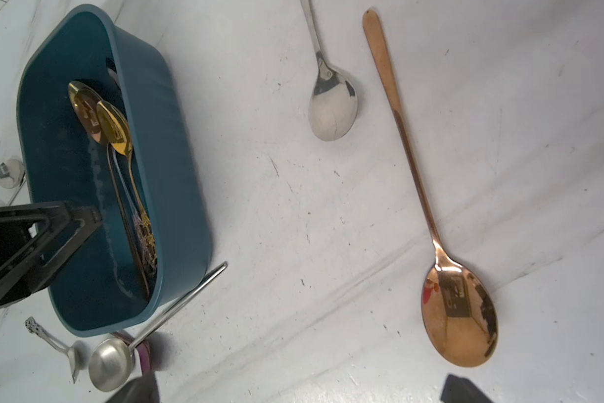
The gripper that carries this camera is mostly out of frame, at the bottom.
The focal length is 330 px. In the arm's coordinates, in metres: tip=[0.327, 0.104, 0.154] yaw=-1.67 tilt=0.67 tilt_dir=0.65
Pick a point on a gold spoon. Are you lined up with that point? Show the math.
Gold spoon: pixel (458, 312)
Spot straight below the gripper: (402, 292)
Offset right in the image ≈ 0.034 m
Offset up in the image ≈ -0.001 m
Image right, in the arm's axes = (cos(yaw), sin(yaw)) = (cos(-1.67), sin(-1.67)) = (-0.099, -0.995)
Image up, in the arm's axes = (-sin(yaw), cos(yaw)) = (0.995, -0.099)
Move = offset right × image right + offset up × image up = 0.034 × (-0.099, -0.995) + (-0.001) × (0.995, -0.099) = (-0.004, -0.034) m
New position = tip + move = (0.327, 0.104) + (-0.004, -0.034) = (0.323, 0.070) m
Distance to move = √((-0.004)² + (-0.034)²) = 0.034 m
Lined up (within 0.02 m)? 0.034 ≥ 0.02, so no
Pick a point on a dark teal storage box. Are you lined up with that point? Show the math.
Dark teal storage box: pixel (95, 291)
Spot straight below the gripper: (402, 292)
Offset right in the image ≈ -0.288 m
Offset up in the image ≈ -0.028 m
Image right, in the arm's axes = (cos(yaw), sin(yaw)) = (cos(-1.67), sin(-1.67)) = (-0.099, -0.995)
Image up, in the arm's axes = (-sin(yaw), cos(yaw)) = (0.995, -0.099)
Move = offset right × image right + offset up × image up = -0.288 × (-0.099, -0.995) + (-0.028) × (0.995, -0.099) = (0.001, 0.289) m
New position = tip + move = (0.327, 0.104) + (0.001, 0.289) = (0.328, 0.393) m
Distance to move = √(0.001² + 0.289²) = 0.289 m
Lined up (within 0.02 m)? 0.289 ≥ 0.02, so no
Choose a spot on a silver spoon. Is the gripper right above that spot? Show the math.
Silver spoon: pixel (333, 108)
Spot straight below the gripper: (402, 292)
Offset right in the image ≈ -0.043 m
Offset up in the image ≈ 0.114 m
Image right, in the arm's axes = (cos(yaw), sin(yaw)) = (cos(-1.67), sin(-1.67)) = (-0.099, -0.995)
Image up, in the arm's axes = (-sin(yaw), cos(yaw)) = (0.995, -0.099)
Move = offset right × image right + offset up × image up = -0.043 × (-0.099, -0.995) + 0.114 × (0.995, -0.099) = (0.118, 0.031) m
New position = tip + move = (0.327, 0.104) + (0.118, 0.031) = (0.445, 0.135) m
Distance to move = √(0.118² + 0.031²) = 0.122 m
Lined up (within 0.02 m)? 0.122 ≥ 0.02, so no
